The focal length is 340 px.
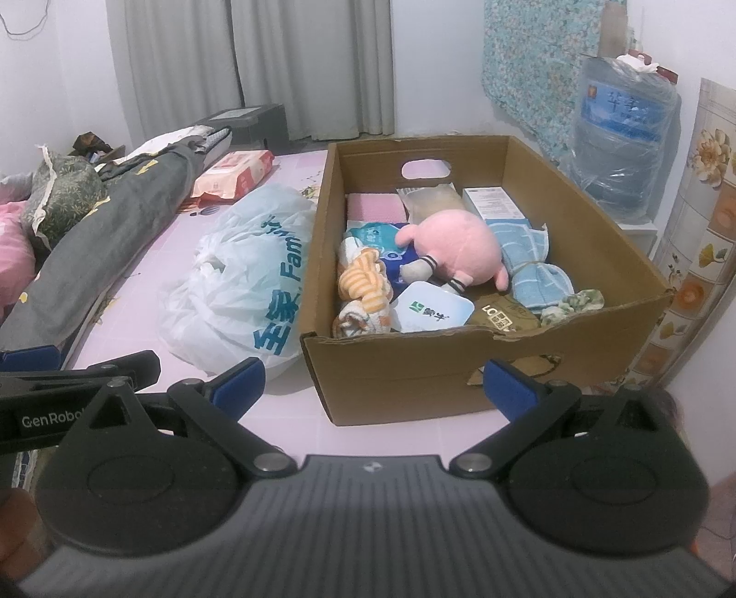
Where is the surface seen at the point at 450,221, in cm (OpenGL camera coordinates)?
(8.3, 6.9, -36.1)

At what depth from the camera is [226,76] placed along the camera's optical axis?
6.683ft

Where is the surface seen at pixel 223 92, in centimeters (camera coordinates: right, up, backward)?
(-113.4, 145.0, -211.5)

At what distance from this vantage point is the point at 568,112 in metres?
1.053

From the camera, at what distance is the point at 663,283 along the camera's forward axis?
20.3cm

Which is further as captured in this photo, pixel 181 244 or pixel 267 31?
pixel 267 31

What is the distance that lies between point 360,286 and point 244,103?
257.5 cm

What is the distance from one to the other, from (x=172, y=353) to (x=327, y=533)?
37.3cm

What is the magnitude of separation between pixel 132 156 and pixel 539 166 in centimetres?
106.2

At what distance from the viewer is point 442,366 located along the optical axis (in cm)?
21.7

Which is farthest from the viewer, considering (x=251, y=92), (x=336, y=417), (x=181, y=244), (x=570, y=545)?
(x=251, y=92)

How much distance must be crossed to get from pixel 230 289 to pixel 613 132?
821 mm

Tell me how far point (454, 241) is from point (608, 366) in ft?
0.663

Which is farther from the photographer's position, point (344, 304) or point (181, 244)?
point (181, 244)

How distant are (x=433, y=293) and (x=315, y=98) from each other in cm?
238.2

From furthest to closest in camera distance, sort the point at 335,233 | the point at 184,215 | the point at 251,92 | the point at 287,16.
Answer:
the point at 251,92
the point at 287,16
the point at 184,215
the point at 335,233

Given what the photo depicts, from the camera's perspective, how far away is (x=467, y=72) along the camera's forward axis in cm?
180.9

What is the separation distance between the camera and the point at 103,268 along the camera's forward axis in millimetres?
401

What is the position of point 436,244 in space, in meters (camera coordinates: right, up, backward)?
(0.066, 0.043, -0.358)

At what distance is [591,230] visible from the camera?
1.003ft

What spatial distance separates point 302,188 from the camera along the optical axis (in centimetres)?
63.7

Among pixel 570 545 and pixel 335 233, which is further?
pixel 335 233

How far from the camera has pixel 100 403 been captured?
0.208ft
